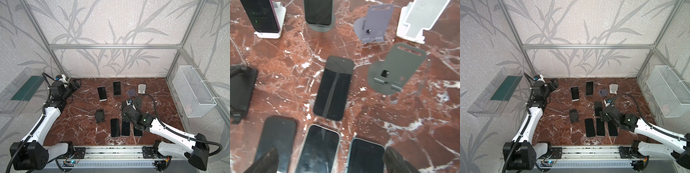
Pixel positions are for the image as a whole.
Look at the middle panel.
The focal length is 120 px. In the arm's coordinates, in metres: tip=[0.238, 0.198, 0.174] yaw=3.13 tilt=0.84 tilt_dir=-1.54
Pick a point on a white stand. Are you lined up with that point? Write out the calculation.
White stand: pixel (280, 13)
Where the gripper would land, going straight down: (332, 141)
Error right in the image ≈ -0.152 m
Error up in the image ≈ 0.334 m
Image right, in the arm's axes = (cos(yaw), sin(yaw)) = (cos(3.13), sin(3.13)) = (-1.000, 0.012)
Image up, in the arm's axes = (-sin(yaw), cos(yaw)) = (-0.012, -1.000)
Move = error right * image right + error up * image up = -0.152 * (-1.000, 0.012) + 0.334 * (-0.012, -1.000) = (0.148, -0.336) m
Goal = tip + move = (0.238, 0.198) + (0.148, -0.336) = (0.386, -0.138) m
Length of the move = sqrt(0.148^2 + (-0.336)^2) = 0.367 m
Lined up (within 0.02 m)? 0.367 >= 0.02, so no
